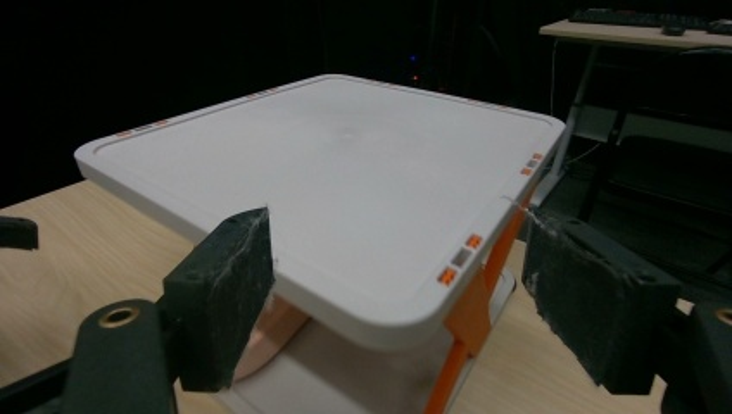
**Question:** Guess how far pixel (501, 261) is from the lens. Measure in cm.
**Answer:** 22.9 cm

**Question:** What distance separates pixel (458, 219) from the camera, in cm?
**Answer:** 17.4 cm

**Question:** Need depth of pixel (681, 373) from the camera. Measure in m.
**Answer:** 0.061 m

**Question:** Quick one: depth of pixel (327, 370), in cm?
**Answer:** 28.3 cm

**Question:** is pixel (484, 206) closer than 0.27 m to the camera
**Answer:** Yes

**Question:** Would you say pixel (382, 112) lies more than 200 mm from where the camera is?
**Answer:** Yes

